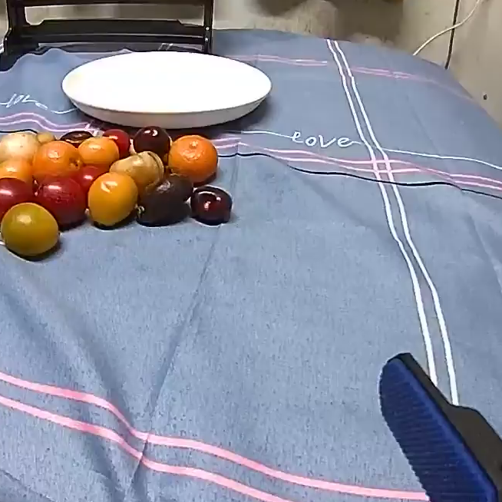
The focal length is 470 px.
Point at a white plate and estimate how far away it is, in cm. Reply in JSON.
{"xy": [168, 89], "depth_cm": 60.9}
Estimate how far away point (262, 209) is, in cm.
38.2
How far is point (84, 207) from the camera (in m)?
0.358
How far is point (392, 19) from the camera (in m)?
1.205
